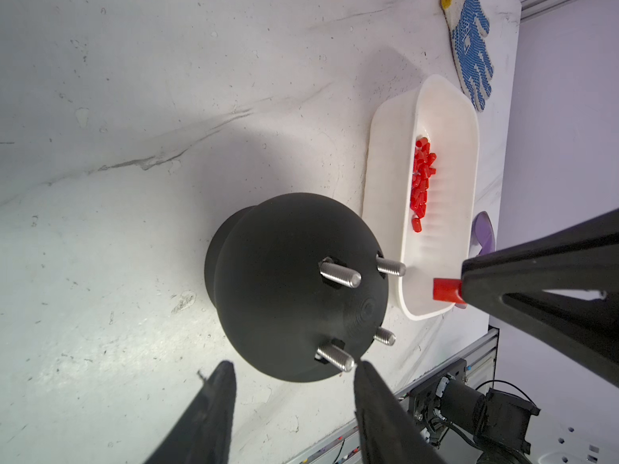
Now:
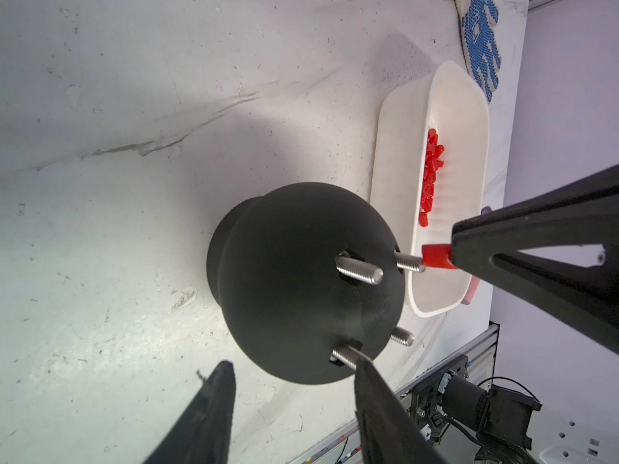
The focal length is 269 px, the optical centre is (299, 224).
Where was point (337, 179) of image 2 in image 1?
[330, 188]
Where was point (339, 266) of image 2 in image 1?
[322, 271]
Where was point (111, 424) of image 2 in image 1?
[114, 420]
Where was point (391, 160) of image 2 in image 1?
[382, 168]
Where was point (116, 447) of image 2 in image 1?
[119, 442]
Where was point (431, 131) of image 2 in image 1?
[422, 140]
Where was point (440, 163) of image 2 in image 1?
[433, 170]
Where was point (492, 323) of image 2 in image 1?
[491, 327]
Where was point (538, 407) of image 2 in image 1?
[537, 412]
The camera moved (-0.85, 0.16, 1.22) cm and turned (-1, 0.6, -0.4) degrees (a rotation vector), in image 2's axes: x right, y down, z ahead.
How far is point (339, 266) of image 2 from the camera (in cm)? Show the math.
In image 1: (322, 271)
Lens distortion: small
Corrected for the turn = (322, 271) rotated by (1, -0.6, 0.4) degrees = (319, 266)
Disparity in x = 319 - 339 = -20 px
Pixels from centre = 319 - 299 = 20 px
Depth = (focal length * move right - pixels from centre * move ahead) / disparity = (269 * (-0.85) - 20 * 1.22) / (-20) = (-228.65 - 24.4) / (-20) = -253.05 / (-20) = 12.7 cm
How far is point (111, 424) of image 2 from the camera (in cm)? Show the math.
In image 1: (114, 420)
Lens distortion: small, but non-square pixels can throw off triangulation
Estimated depth: about 17.0 cm
